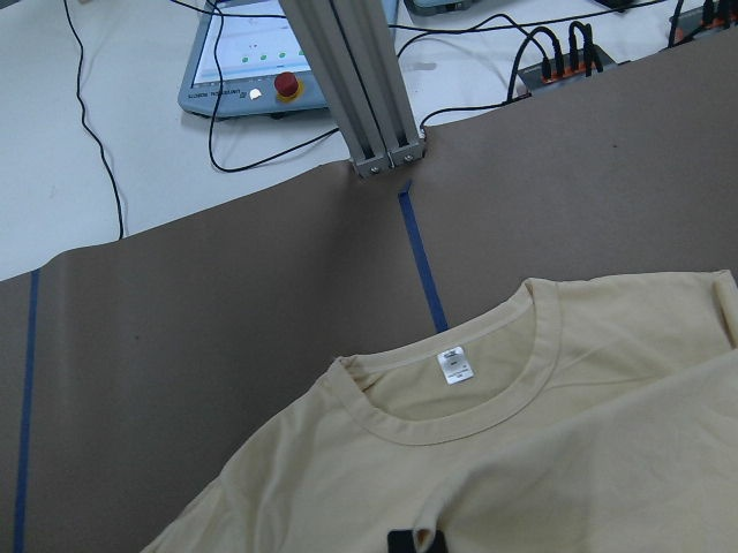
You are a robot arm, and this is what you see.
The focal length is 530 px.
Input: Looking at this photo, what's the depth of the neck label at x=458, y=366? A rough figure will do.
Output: approx. 41 centimeters
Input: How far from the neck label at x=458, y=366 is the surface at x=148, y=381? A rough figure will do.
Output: approx. 28 centimeters
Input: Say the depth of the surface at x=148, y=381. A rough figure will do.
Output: approx. 48 centimeters
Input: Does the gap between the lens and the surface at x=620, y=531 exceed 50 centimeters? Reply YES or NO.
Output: NO
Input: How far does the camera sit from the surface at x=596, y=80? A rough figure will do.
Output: approx. 49 centimeters
